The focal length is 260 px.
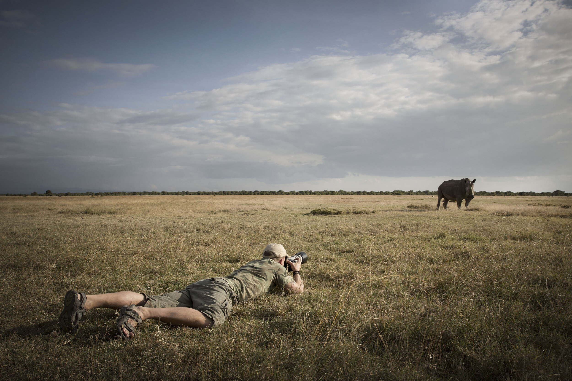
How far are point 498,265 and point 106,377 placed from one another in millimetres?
7473

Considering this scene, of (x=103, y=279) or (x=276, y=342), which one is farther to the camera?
(x=103, y=279)

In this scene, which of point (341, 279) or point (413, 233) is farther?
point (413, 233)

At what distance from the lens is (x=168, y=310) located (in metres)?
3.41

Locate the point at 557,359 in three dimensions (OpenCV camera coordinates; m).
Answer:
(2.91, 1.81, 2.83)

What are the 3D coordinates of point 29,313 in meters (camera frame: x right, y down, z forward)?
(-3.90, 1.88, 4.01)

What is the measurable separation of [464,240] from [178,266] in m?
9.41

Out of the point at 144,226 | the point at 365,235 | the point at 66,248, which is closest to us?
the point at 66,248

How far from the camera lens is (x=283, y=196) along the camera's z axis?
213 feet

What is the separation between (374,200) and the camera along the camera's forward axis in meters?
44.2

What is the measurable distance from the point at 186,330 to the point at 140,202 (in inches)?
1343

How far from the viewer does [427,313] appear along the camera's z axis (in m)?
3.82

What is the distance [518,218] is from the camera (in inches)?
580

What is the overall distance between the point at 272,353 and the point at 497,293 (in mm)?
4343

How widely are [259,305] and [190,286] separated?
112 cm

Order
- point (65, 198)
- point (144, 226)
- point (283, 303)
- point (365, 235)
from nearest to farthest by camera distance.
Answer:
point (283, 303) → point (365, 235) → point (144, 226) → point (65, 198)

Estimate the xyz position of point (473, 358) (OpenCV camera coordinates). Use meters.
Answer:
(2.06, 1.85, 2.89)

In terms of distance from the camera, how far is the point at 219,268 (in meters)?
6.48

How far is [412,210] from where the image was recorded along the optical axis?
71.4 feet

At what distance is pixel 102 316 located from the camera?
386 cm

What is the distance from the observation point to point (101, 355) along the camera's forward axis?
2938mm

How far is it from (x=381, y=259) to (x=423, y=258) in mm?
1106
